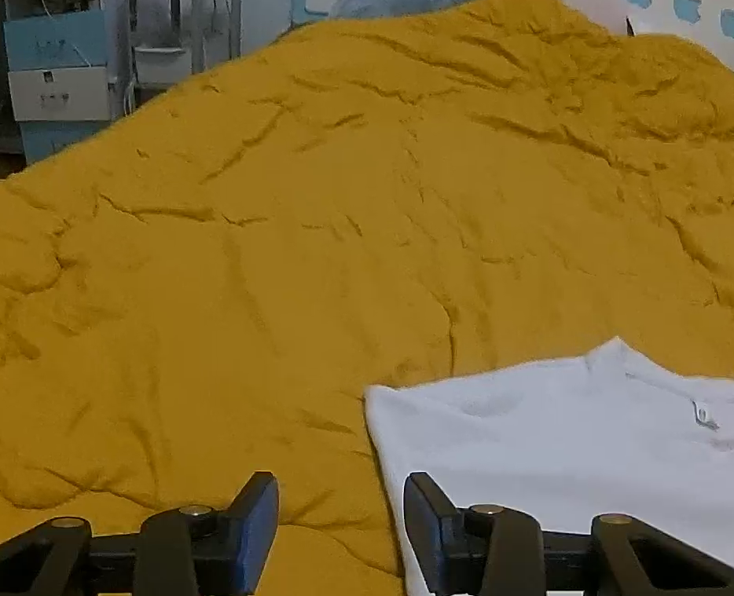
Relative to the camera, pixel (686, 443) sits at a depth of 37cm.
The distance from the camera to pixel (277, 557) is 27cm.
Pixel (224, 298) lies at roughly 45cm from the camera.
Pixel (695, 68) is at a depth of 127cm.
